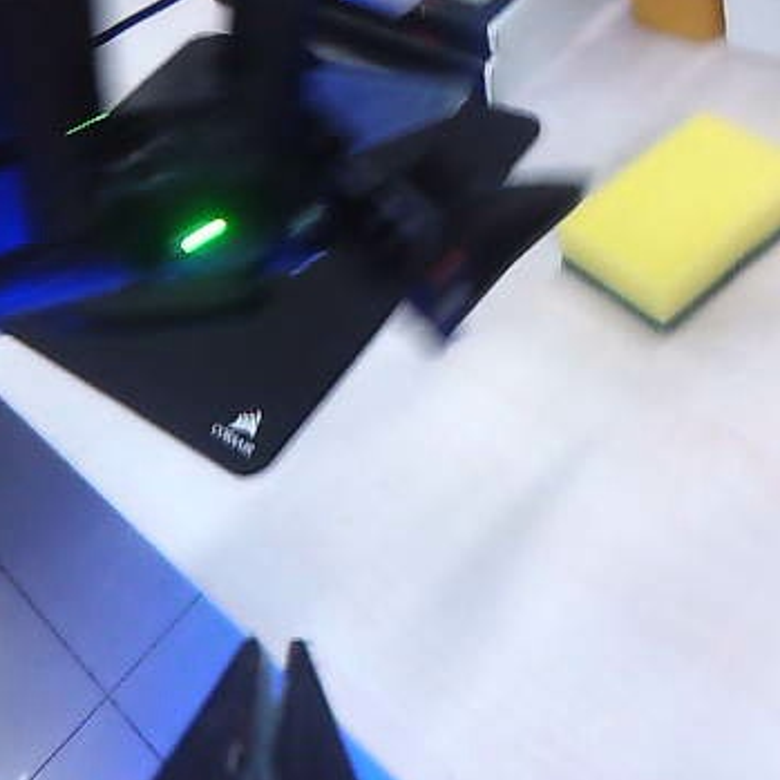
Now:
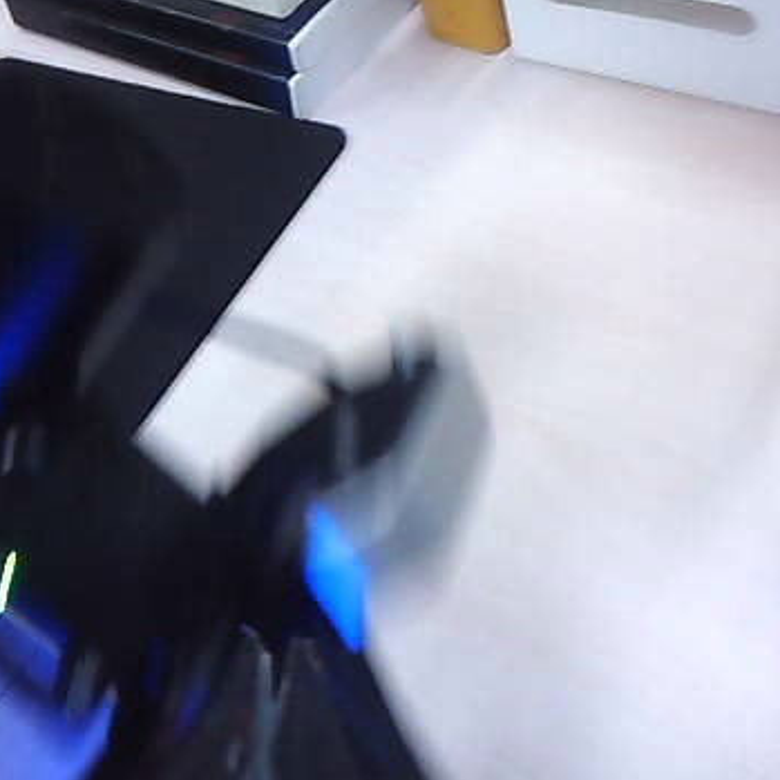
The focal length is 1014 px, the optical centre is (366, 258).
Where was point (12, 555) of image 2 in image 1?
moved
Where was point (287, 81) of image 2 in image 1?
[483, 63]
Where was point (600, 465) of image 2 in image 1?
out of view
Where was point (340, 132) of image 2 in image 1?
[535, 118]
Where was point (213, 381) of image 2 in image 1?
[396, 363]
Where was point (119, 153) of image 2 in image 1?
moved
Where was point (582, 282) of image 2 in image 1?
out of view
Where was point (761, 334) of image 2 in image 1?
out of view
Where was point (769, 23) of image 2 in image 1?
out of view
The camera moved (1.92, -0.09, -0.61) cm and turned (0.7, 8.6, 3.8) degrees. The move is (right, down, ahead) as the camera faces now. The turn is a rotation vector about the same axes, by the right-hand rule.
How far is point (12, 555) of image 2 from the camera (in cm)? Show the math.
Match in image 1: it moved, so can't triangulate
Depth by eye: about 26.2 cm
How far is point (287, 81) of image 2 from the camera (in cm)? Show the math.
Match in image 1: (483, 63)
Lens distortion: small
With the camera's turn undone = (483, 63) rotated by (-0.7, -8.6, -3.8) degrees = (318, 75)
Disparity in x = 318 - 287 = 31 px
Pixels from centre = 318 - 366 = -48 px
Depth = (focal length * move right - pixels from centre * move ahead) / disparity = (1014 * 1.92 - (-48) * (-0.61)) / 31 = (1946.88 - 29.28) / 31 = 1917.6 / 31 = 61.9 cm
